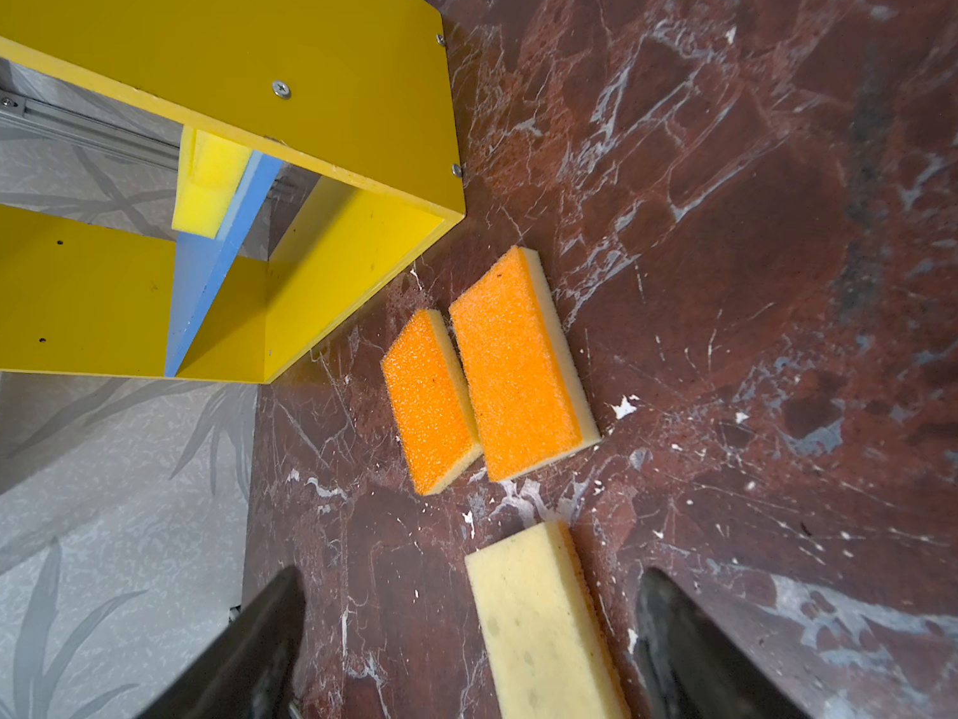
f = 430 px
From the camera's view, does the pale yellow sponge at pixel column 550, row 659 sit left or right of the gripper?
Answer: Right
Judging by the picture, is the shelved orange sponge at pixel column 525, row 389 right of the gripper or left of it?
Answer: Right
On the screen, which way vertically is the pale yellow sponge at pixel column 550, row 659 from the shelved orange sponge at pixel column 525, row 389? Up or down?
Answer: Down
